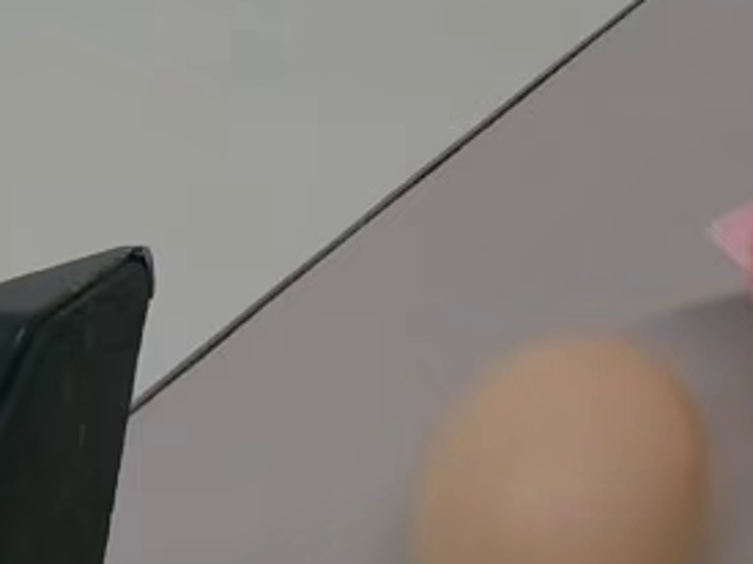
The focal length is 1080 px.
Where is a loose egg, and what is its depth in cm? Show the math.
Location: (562, 496)
Endpoints: (409, 506), (705, 506)
Size in pixels = 705 - 409 = 296 px
Physical size ~ 3.9 cm
Distance = focal length * physical size / size in pixels = 1080 * 3.9 / 296 = 14.2 cm
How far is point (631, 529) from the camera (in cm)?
13.4
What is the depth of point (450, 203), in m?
0.227
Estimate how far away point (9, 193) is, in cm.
24.5
